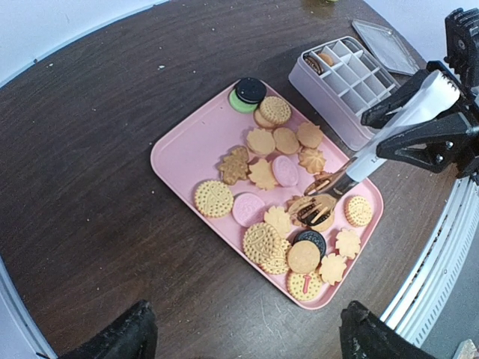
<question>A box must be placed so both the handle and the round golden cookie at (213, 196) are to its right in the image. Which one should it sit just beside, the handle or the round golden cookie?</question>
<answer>the round golden cookie</answer>
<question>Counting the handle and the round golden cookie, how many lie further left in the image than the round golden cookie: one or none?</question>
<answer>none</answer>
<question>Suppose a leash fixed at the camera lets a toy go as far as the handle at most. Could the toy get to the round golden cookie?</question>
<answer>no</answer>
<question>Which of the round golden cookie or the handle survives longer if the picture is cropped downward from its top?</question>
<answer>the round golden cookie</answer>
